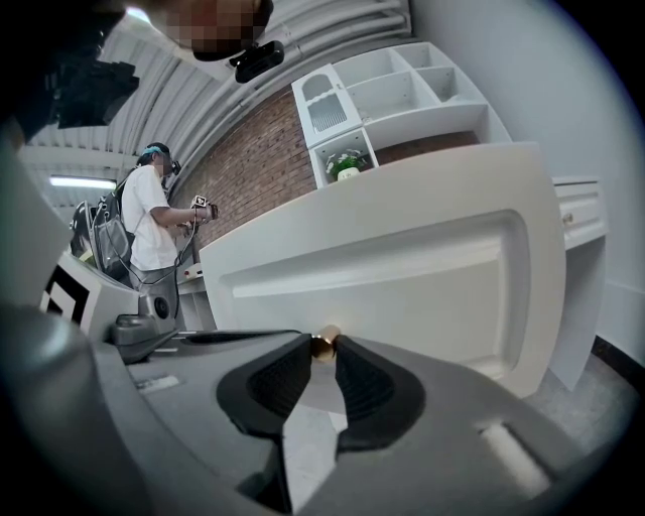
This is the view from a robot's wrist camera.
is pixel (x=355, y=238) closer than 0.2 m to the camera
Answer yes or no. Yes.
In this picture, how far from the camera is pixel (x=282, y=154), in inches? 43.6 in.
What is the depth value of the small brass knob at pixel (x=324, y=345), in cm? 10.1 cm.
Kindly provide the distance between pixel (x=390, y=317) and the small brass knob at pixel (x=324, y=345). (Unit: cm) 5.1 cm.
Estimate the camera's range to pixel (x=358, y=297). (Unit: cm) 10.6 cm.
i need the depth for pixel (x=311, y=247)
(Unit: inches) 4.4 in.
